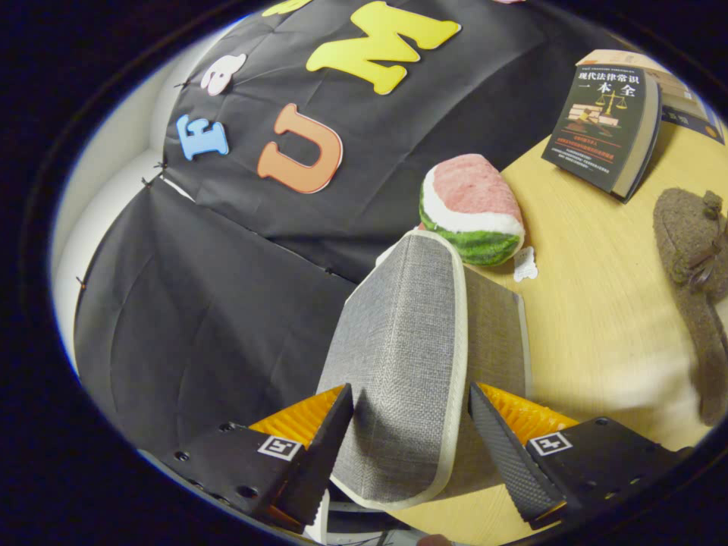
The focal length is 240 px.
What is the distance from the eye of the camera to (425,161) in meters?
0.59

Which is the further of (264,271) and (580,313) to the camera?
(264,271)

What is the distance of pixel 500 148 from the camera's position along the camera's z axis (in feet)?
1.56

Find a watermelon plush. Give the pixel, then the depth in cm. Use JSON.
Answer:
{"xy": [471, 208], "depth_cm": 29.1}

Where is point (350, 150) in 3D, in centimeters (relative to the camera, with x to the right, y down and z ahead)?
(-5.9, -41.1, 63.7)

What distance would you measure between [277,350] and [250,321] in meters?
0.17

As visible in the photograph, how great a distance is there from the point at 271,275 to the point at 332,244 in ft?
0.98

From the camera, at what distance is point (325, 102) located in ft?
1.74

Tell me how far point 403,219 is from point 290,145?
0.49m

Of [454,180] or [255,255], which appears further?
[255,255]

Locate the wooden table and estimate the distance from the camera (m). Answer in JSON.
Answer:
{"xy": [598, 319], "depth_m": 0.157}

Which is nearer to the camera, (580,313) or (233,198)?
(580,313)

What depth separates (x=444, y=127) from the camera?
49.4cm

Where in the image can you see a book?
[607, 129]

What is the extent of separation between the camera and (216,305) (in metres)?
0.87

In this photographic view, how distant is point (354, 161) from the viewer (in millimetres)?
663

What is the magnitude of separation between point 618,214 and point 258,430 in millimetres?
405

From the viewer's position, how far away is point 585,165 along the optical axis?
0.19 m

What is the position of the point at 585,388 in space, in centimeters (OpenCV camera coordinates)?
(20.1, 13.1, 13.2)

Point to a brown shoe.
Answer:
[705,280]

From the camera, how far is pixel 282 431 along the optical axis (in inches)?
3.25
